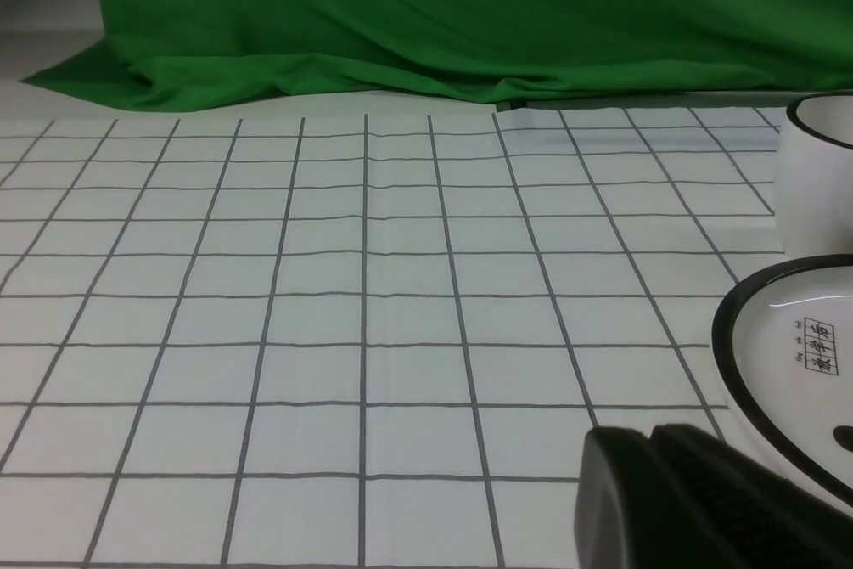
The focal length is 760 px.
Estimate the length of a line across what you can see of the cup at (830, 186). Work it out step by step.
True size ≈ 8.4 cm
Opposite edges: (830, 93), (830, 253)
Size in pixels = 253 - 93 = 160 px
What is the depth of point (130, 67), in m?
0.624
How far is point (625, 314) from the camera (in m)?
0.372
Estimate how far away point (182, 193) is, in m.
0.485
